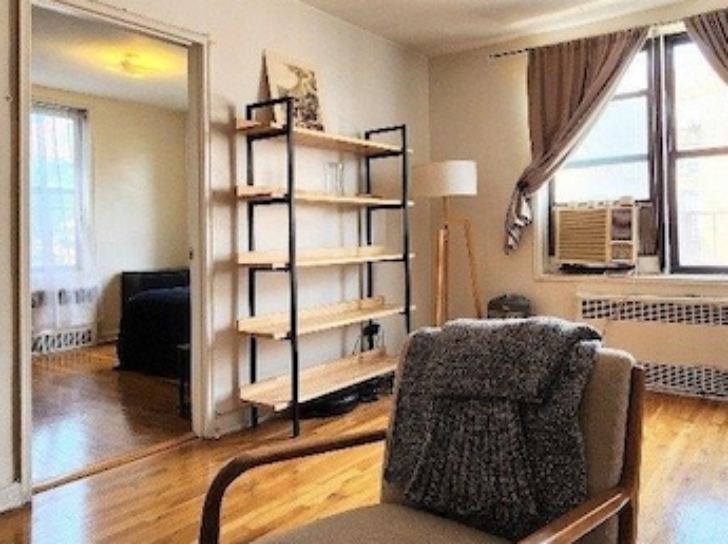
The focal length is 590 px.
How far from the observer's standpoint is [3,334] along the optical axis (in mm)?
2714

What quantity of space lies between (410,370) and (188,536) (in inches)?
51.4

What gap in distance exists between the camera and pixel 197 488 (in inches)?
111

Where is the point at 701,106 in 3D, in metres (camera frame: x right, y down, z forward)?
(2.23, -1.10, 3.52)

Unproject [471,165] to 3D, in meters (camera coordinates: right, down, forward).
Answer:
(0.77, -0.75, 3.99)

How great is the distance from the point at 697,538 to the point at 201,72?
3.19 m

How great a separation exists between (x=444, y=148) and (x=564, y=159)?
3.60 feet

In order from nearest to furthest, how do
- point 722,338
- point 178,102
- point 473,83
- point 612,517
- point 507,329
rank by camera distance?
1. point 612,517
2. point 507,329
3. point 722,338
4. point 473,83
5. point 178,102

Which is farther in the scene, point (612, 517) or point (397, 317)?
point (397, 317)

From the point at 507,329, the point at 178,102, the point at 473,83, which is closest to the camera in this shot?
the point at 507,329

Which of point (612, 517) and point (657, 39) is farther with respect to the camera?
point (657, 39)

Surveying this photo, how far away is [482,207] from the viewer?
15.0ft

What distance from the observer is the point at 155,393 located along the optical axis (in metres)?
4.49

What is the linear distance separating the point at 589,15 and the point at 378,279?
2462mm

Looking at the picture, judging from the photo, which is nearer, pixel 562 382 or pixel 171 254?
pixel 562 382

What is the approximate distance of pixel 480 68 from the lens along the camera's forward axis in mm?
4504

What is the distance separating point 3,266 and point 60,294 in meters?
3.84

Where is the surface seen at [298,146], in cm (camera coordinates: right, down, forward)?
(-39, -82, 381)

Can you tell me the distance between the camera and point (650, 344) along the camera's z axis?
3701mm

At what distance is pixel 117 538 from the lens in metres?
2.39

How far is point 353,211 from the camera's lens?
428 centimetres

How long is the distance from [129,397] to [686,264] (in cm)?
390

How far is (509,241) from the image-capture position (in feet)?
14.3
